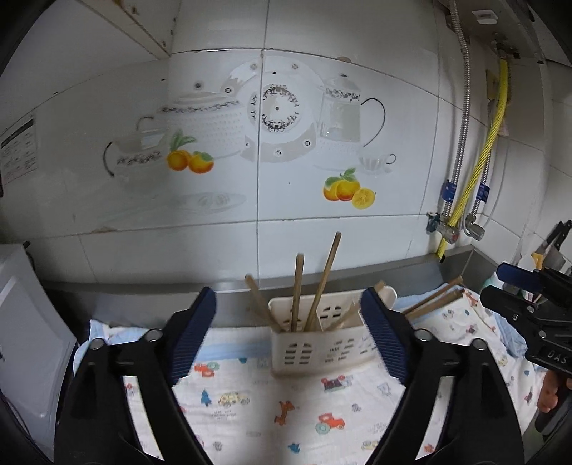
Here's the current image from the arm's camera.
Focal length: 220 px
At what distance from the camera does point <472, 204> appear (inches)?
16 in
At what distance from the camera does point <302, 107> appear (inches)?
10 in
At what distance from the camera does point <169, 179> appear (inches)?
11 in
